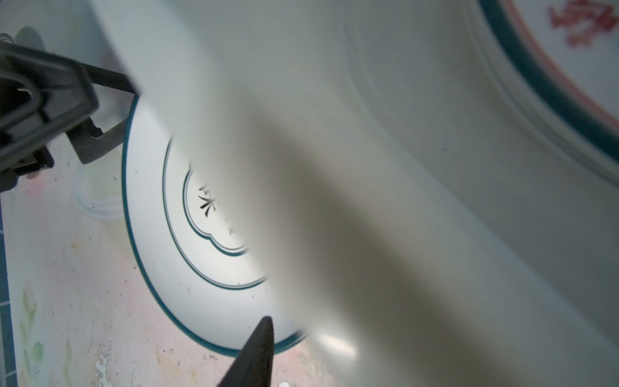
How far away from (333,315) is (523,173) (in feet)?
0.312

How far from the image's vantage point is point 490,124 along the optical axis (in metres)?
0.082

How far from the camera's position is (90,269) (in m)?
0.238

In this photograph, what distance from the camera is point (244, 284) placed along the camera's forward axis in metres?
0.139

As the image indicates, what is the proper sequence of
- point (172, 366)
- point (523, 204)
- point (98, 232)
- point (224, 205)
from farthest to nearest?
point (98, 232) > point (172, 366) > point (224, 205) > point (523, 204)

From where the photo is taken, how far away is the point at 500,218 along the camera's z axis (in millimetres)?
83

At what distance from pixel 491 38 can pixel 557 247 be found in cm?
7.3

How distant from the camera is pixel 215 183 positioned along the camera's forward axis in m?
0.143

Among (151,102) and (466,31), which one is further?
(151,102)

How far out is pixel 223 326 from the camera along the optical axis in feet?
0.458

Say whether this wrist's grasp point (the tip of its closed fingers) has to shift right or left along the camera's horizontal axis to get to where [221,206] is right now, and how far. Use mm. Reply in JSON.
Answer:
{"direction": "left", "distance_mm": 60}

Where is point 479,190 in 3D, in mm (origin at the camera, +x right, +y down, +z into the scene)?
(66, -3, 85)

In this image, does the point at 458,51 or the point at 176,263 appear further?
the point at 176,263

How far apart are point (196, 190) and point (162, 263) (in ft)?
0.185

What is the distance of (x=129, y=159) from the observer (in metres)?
0.157

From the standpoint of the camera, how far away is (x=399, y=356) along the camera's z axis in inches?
3.81

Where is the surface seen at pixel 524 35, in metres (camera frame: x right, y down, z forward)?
(0.071, -0.052, 0.073)

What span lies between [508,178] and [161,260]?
20.6 centimetres

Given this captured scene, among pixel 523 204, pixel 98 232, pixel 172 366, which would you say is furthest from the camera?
pixel 98 232

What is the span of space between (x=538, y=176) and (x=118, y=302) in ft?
1.061

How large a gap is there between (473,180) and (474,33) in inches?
2.02

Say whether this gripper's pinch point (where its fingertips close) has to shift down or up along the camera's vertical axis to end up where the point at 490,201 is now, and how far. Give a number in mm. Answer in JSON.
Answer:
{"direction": "up", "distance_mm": 50}

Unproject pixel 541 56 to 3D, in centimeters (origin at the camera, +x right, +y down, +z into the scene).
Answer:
(7.5, -4.4, 7.1)

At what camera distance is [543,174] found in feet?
0.252

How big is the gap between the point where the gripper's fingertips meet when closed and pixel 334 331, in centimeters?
1.9

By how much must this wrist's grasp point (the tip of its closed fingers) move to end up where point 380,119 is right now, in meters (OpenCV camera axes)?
(0.031, -0.085, 0.004)

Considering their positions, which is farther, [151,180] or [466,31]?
[151,180]
